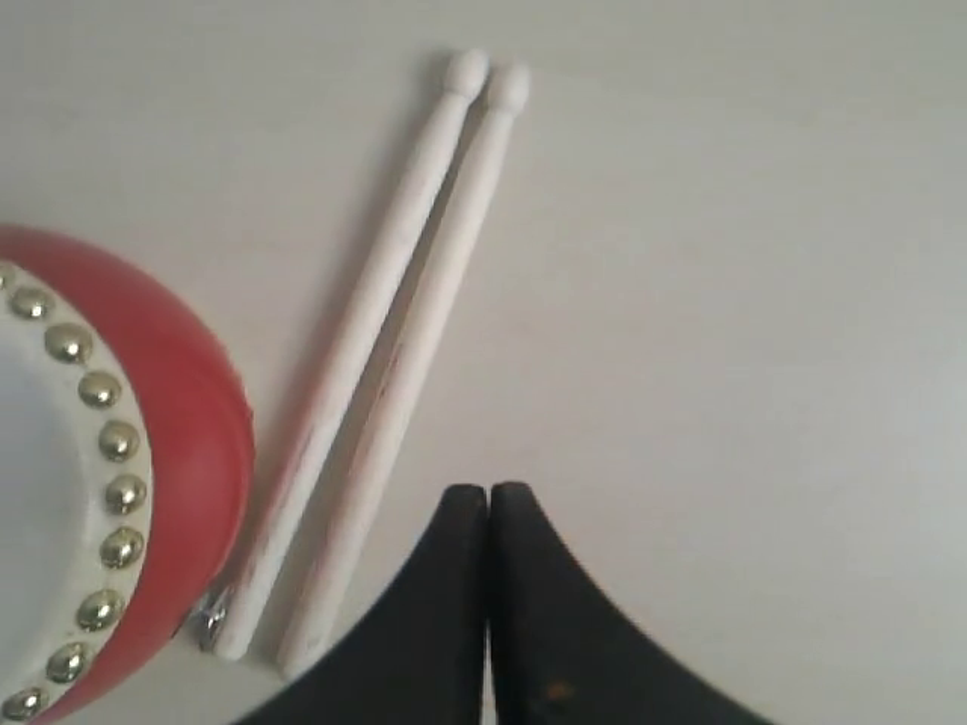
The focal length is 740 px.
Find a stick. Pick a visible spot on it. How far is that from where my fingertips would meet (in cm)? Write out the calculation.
Where the fingertips would meet: pixel (491, 541), depth: about 12.0 cm
Stick: pixel (310, 630), depth: about 27.5 cm
Forward = object depth - fingertip depth = 27.5 - 12.0 = 15.5 cm
Right of the fingertips: about -6.4 cm
Down from the fingertips: about 7.6 cm
Straight-line distance = sqrt(forward^2 + right^2 + down^2) = sqrt(15.5^2 + (-6.4)^2 + 7.6^2) = 18.4 cm
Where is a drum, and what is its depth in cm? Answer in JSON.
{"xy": [126, 419], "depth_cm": 19.4}
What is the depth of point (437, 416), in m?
0.277
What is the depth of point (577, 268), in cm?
27.8
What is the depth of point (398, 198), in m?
0.275
